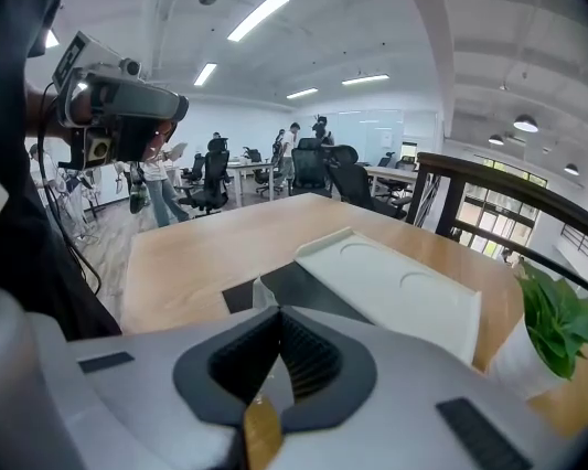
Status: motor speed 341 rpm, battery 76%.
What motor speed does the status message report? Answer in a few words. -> 341 rpm
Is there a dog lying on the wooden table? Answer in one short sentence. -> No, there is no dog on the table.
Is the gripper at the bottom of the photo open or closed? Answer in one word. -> Closed
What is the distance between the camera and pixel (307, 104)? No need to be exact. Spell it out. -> Sixteen feet.
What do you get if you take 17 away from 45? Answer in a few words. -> 28
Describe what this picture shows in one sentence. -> A gripper's wide-angle camera looks over a wooden table holding a white tray and a potted plant, with people, desks and black office chairs in a bright office behind it.
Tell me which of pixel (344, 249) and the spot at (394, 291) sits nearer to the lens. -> The spot at (394, 291).
